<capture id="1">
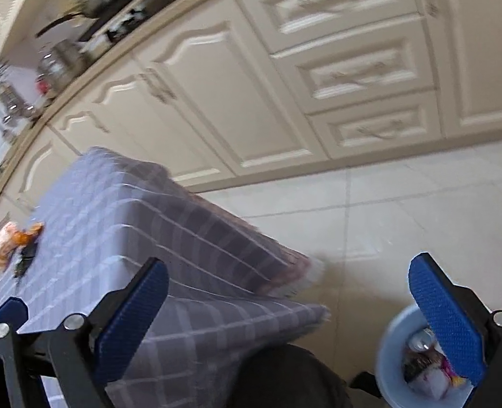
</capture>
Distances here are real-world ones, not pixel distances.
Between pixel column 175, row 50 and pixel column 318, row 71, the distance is 16.4 inches.
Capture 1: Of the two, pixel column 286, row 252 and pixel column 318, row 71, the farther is pixel column 318, row 71.
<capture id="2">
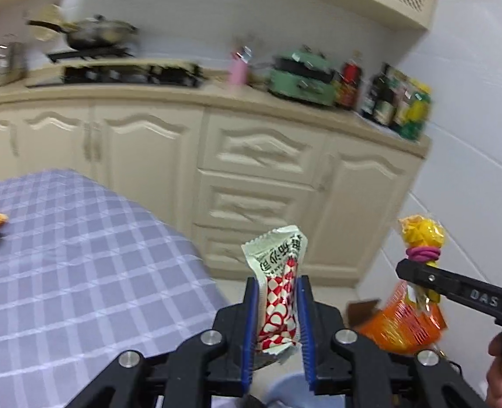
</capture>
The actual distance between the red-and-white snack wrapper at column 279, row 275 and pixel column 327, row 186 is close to 34.5 inches.
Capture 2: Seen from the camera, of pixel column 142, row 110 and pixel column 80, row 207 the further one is pixel column 142, row 110.
